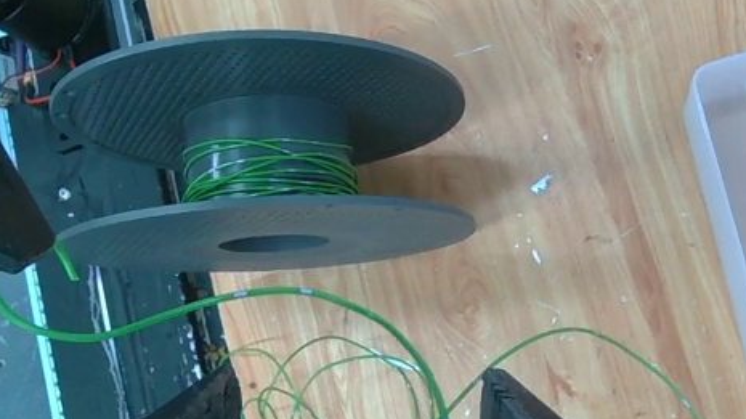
<question>Suppose something hits the spool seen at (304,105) on the side next to the disc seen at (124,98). Does the spool move right or left in the image? Answer in JSON.</question>
<answer>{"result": "right"}</answer>
<question>Reading this image like a line of Arabic text, which would you reach first, the spool or the disc? Answer in JSON.</question>
<answer>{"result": "the spool"}</answer>
